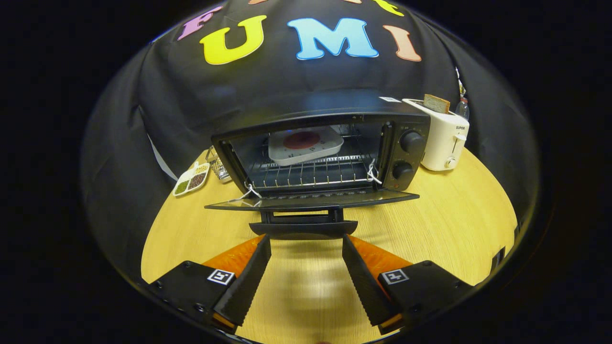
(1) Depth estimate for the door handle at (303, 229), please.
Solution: 14.5 centimeters.
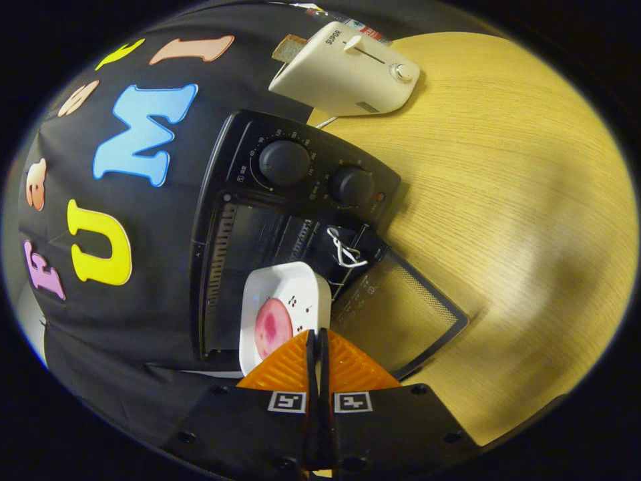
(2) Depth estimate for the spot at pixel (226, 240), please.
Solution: 15.1 centimeters.
